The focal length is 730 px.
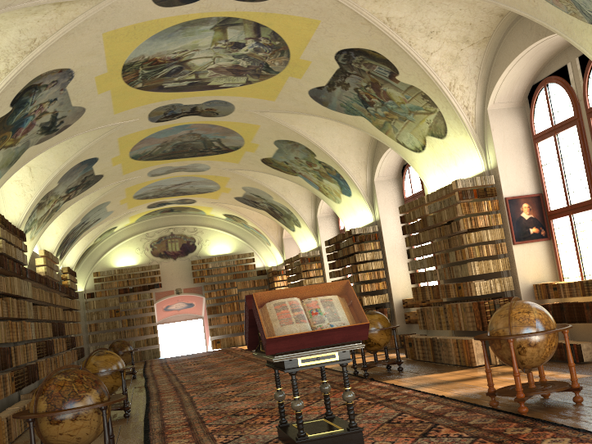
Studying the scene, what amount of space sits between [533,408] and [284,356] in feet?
11.5

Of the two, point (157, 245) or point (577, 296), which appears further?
point (157, 245)

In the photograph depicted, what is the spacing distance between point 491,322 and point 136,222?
1230 inches

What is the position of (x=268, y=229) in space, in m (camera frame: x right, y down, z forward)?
(-1.46, 0.40, 38.03)

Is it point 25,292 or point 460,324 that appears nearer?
point 460,324

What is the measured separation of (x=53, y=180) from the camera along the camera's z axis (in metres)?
20.9

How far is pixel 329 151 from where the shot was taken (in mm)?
22323

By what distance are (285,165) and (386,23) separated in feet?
39.5

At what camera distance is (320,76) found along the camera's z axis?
17.1 meters

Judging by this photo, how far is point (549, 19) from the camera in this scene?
11.4 meters

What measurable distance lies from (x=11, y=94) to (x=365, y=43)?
22.9 ft

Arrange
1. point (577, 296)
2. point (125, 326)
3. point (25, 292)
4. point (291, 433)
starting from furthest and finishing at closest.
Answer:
point (125, 326) > point (25, 292) > point (577, 296) > point (291, 433)

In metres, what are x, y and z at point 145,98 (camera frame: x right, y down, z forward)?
(-3.80, -3.11, 18.24)

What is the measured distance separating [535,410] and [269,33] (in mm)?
9295

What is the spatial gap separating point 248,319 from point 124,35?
7046mm

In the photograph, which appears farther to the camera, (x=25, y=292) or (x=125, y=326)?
(x=125, y=326)

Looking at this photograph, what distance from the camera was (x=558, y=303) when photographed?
14211 millimetres

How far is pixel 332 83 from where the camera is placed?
1738 centimetres

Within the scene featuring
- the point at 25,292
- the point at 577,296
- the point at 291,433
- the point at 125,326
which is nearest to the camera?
the point at 291,433

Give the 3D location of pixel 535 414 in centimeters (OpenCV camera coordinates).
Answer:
(298, 239, 910)

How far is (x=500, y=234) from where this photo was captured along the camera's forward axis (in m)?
15.1

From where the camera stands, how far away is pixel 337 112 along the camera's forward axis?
1905 centimetres

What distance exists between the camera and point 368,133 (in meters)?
19.3
